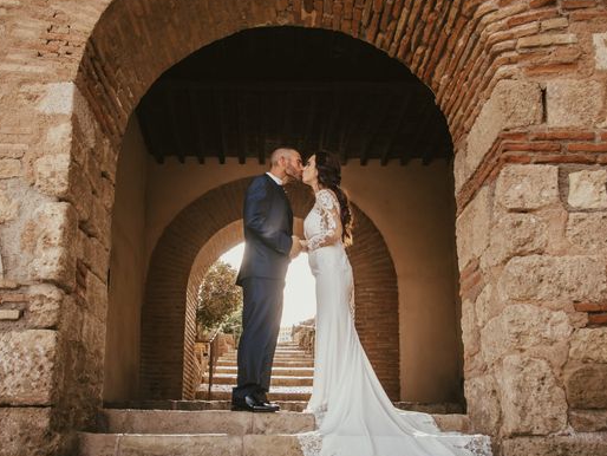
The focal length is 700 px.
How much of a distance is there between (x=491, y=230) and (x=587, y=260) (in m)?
0.49

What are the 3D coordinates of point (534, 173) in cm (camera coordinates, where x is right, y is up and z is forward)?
(118, 28, 360)

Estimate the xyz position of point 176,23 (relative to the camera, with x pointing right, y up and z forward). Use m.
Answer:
(-0.82, 1.33, 4.48)

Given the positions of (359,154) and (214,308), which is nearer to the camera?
(359,154)

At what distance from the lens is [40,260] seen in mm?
3492

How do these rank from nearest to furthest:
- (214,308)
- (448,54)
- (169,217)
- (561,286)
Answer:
(561,286), (448,54), (169,217), (214,308)

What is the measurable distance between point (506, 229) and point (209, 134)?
571 cm

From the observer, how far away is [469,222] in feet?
13.7

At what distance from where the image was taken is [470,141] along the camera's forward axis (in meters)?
4.20

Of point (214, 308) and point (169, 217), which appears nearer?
point (169, 217)

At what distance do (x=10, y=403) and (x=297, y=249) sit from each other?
7.07ft

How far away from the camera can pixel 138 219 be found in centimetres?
881

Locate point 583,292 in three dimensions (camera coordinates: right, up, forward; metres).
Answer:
(1.38, -0.32, 3.47)

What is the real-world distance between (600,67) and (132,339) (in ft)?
20.8

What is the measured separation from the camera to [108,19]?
3.87 m

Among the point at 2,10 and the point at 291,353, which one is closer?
the point at 2,10

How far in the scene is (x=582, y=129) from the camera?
366cm

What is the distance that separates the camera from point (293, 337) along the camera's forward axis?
64.4 feet

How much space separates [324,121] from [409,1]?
4.22 m

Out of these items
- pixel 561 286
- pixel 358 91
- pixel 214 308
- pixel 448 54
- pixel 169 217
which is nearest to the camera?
pixel 561 286

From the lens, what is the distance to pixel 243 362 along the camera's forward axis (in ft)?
14.4

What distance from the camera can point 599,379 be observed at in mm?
3376

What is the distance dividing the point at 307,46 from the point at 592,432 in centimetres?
468
